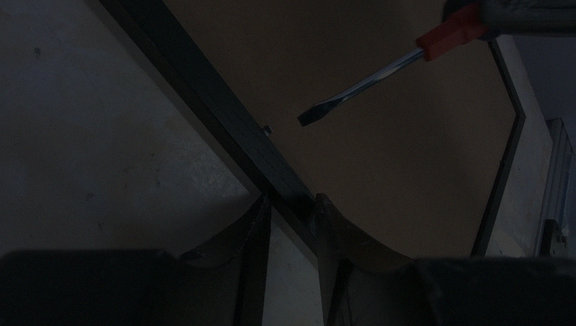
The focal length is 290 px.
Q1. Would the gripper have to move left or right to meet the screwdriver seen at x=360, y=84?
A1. Right

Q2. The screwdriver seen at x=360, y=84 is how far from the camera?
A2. Roughly 124 millimeters

